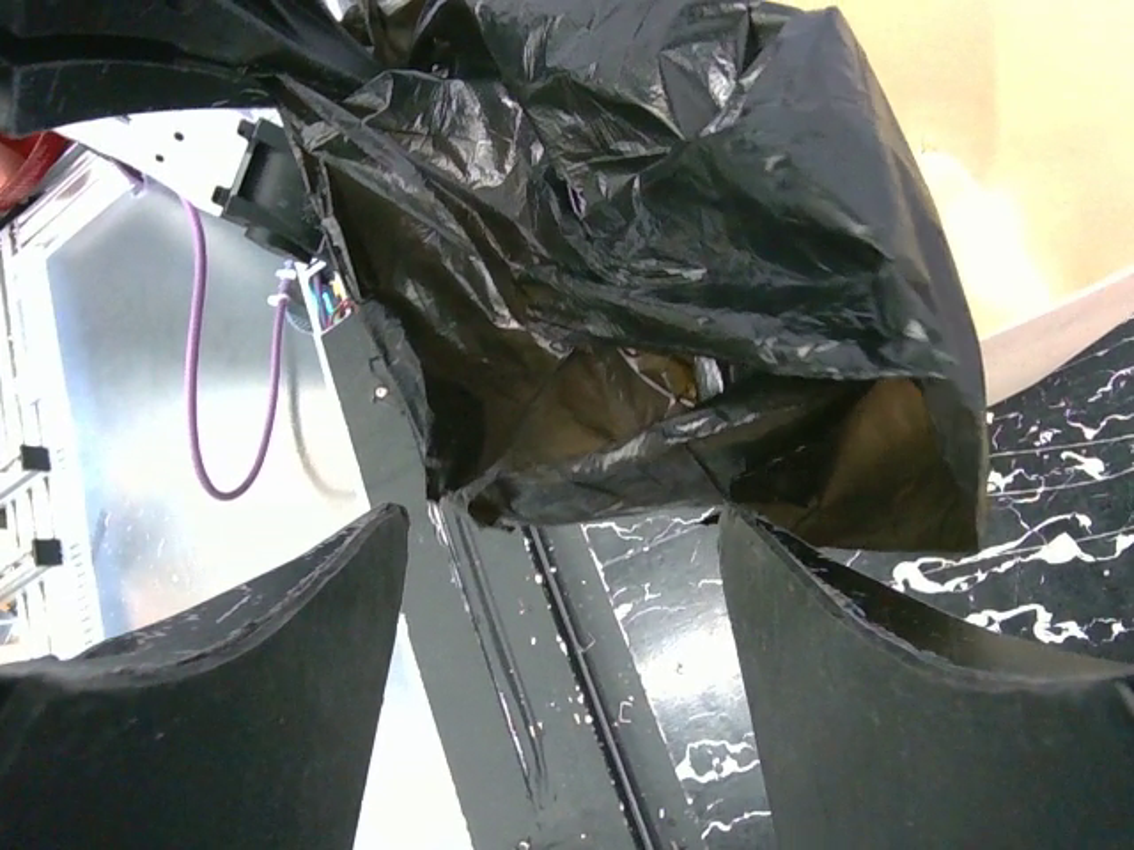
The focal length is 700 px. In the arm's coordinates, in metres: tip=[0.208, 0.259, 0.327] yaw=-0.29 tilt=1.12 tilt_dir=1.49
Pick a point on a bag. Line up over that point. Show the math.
Bag: pixel (640, 248)
Where the gripper would land: (768, 557)
Error right in the picture ≈ 0.017 m (measured in the arm's xy plane; from this camera angle, the point appears left of the landing spot)
Error up in the picture ≈ 0.062 m
Picture right, in the arm's axes = (cos(yaw), sin(yaw)) = (cos(-0.29), sin(-0.29)) = (0.958, -0.286)
Picture up, in the arm's axes = (-sin(yaw), cos(yaw)) = (0.286, 0.958)
Move = error right · picture right + error up · picture up = 0.017 · (0.958, -0.286) + 0.062 · (0.286, 0.958) = (0.034, 0.055) m
Target = tip + move = (0.208, 0.259) + (0.034, 0.055) = (0.242, 0.314) m
Length of the move = √(0.034² + 0.055²) = 0.065 m
Lined up before the move (within 0.02 m)? 0.065 ≥ 0.02, so no
